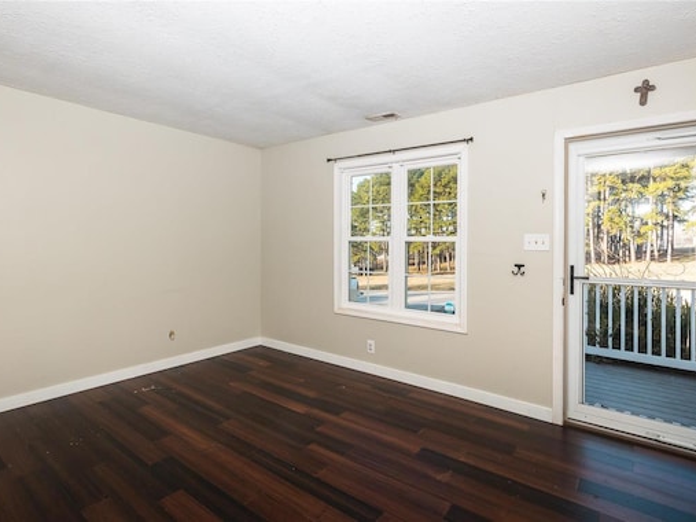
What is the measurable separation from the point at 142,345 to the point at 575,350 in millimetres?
3895

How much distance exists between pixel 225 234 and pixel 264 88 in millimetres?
2106

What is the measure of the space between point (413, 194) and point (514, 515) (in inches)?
107

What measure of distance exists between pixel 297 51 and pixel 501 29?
1.18m

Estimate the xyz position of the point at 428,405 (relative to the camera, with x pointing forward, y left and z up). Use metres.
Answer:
(3.35, -0.66, -1.20)

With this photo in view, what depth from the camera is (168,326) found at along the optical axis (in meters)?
4.16

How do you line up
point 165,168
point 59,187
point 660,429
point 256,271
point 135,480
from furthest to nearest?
point 256,271 → point 165,168 → point 59,187 → point 660,429 → point 135,480

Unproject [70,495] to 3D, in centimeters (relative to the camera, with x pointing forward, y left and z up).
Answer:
(208, 148, -125)

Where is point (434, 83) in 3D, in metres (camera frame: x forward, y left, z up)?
(2.99, -0.63, 1.31)

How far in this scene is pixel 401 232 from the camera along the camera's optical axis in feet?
13.2

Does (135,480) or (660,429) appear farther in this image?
(660,429)

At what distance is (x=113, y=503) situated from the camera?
202 cm

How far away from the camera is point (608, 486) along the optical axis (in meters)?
2.28

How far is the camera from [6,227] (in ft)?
10.0

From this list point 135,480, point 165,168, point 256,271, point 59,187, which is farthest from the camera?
point 256,271

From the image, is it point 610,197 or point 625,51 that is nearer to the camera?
point 625,51

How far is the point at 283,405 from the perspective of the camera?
3.29m

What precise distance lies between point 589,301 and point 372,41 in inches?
103

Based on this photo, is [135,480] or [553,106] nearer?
[135,480]

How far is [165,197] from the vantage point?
4.10 m

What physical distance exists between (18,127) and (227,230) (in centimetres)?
214

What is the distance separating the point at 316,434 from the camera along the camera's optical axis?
2815mm

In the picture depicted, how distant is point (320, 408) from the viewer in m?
3.26
